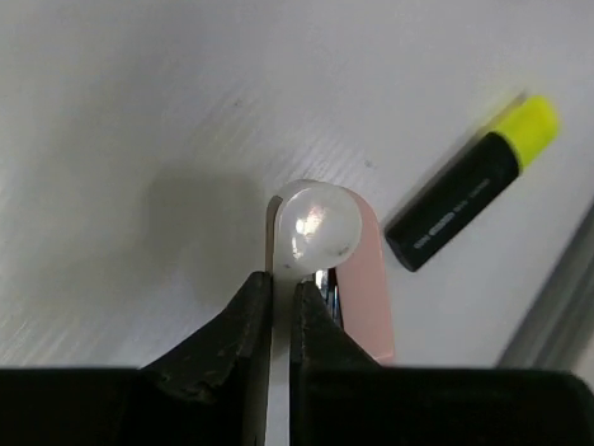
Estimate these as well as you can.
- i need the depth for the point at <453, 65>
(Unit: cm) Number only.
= 22.8
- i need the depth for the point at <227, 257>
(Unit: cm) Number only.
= 19.0
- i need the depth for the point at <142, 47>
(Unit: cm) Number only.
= 16.6
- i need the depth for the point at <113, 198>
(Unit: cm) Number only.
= 16.8
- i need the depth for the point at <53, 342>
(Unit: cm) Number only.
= 16.5
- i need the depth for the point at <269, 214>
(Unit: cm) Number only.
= 15.0
